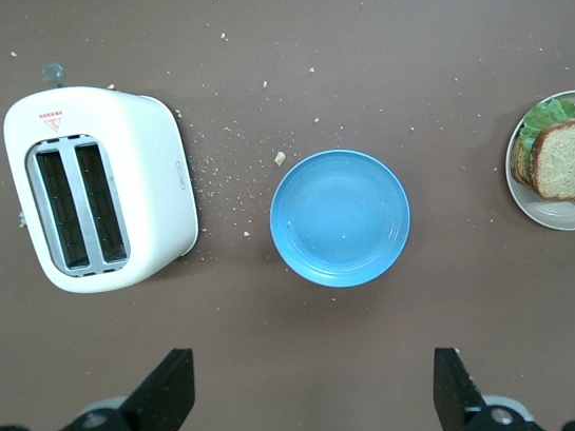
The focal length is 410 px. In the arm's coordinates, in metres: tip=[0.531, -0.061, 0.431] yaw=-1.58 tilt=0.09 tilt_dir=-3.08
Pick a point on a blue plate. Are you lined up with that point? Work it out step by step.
Blue plate: pixel (341, 211)
Going straight down, the gripper lands at: (332, 194)
Offset right in the image ≈ 0.013 m
Offset up in the image ≈ -0.025 m
Image right, in the arm's axes = (cos(yaw), sin(yaw)) = (cos(-1.58), sin(-1.58)) = (-0.009, -1.000)
Image up, in the arm's axes = (-sin(yaw), cos(yaw)) = (1.000, -0.009)
Move = offset right * image right + offset up * image up = 0.013 * (-0.009, -1.000) + (-0.025) * (1.000, -0.009) = (-0.025, -0.013) m
Goal = tip + move = (0.531, -0.061) + (-0.025, -0.013) = (0.506, -0.074) m
Length of the move = sqrt((-0.025)^2 + (-0.013)^2) = 0.028 m
Lined up (within 0.02 m)? 0.028 >= 0.02, so no
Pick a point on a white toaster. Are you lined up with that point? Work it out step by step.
White toaster: pixel (97, 155)
Going straight down, the gripper lands at: (332, 194)
Offset right in the image ≈ -0.250 m
Offset up in the image ≈ 0.070 m
Image right, in the arm's axes = (cos(yaw), sin(yaw)) = (cos(-1.58), sin(-1.58)) = (-0.009, -1.000)
Image up, in the arm's axes = (-sin(yaw), cos(yaw)) = (1.000, -0.009)
Move = offset right * image right + offset up * image up = -0.250 * (-0.009, -1.000) + 0.070 * (1.000, -0.009) = (0.072, 0.249) m
Goal = tip + move = (0.531, -0.061) + (0.072, 0.249) = (0.603, 0.188) m
Length of the move = sqrt(0.072^2 + 0.249^2) = 0.259 m
Lined up (within 0.02 m)? 0.259 >= 0.02, so no
